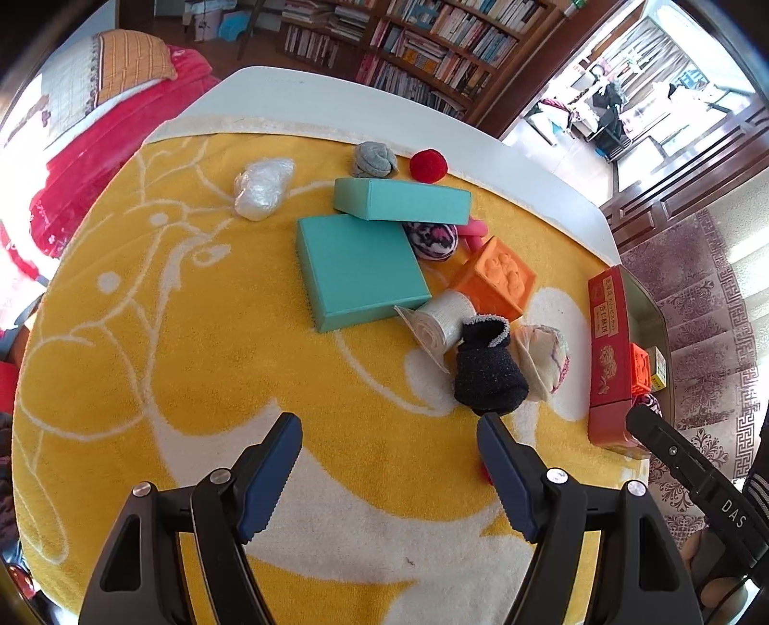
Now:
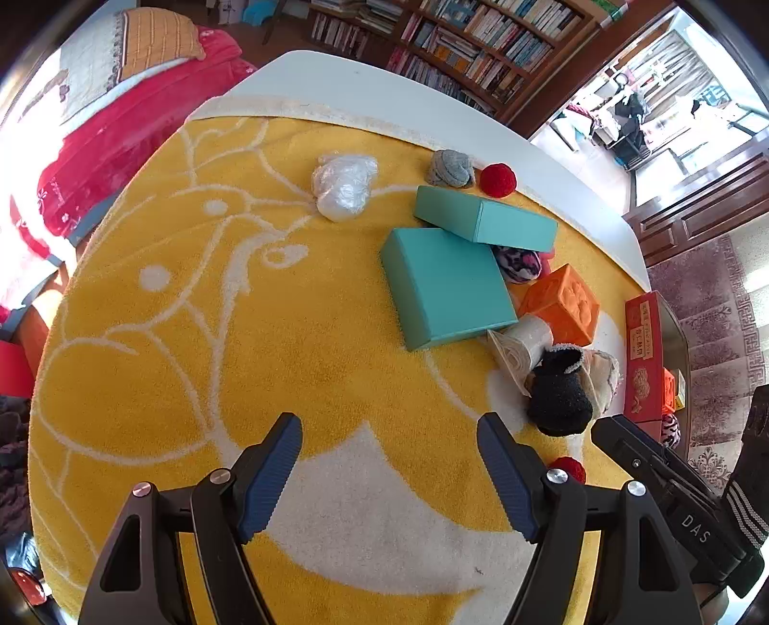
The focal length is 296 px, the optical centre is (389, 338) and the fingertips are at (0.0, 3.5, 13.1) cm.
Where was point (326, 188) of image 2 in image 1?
[240, 191]
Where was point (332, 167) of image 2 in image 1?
[248, 172]
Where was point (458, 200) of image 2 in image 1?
[355, 183]
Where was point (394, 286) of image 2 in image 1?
[304, 272]
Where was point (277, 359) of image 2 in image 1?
[198, 343]
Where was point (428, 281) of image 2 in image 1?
[327, 262]
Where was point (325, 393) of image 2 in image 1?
[236, 372]
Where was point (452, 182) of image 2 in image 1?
[374, 172]
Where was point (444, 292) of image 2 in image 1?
[344, 272]
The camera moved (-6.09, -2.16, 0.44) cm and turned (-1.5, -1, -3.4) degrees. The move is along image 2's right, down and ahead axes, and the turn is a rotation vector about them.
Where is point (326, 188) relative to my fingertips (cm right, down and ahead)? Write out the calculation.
Same point in image 1: (240, 191)
Lens distortion: too large to triangulate
Estimated depth ≈ 18.2 cm
Right of the camera ≈ -4.3 cm
Down from the camera ≈ -10.4 cm
Offset = (right, down, depth) - fingertips = (-4.3, -10.4, 18.2) - (0.0, 3.5, 13.1) = (-4.3, -13.9, 5.1) cm
Would closing now pinch that exact spot? no
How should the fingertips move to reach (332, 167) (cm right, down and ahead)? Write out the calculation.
Same point in image 1: (248, 172)
Lens distortion: too large to triangulate
Estimated depth ≈ 18.5 cm
Right of the camera ≈ -4.1 cm
Down from the camera ≈ -12.4 cm
Offset = (right, down, depth) - fingertips = (-4.1, -12.4, 18.5) - (0.0, 3.5, 13.1) = (-4.1, -15.9, 5.4) cm
Would closing now pinch that exact spot? no
